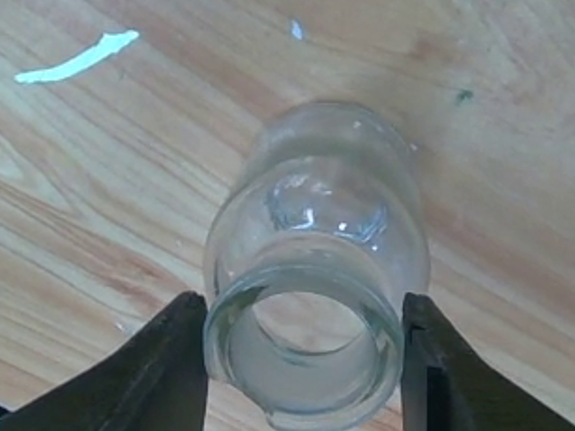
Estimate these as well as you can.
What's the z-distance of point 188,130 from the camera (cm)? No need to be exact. about 21 cm
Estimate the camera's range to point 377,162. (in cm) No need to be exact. about 19 cm
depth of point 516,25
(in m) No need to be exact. about 0.19 m
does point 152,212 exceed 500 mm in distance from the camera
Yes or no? no
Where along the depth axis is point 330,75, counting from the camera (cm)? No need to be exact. about 20 cm
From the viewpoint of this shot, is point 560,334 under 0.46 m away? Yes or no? yes
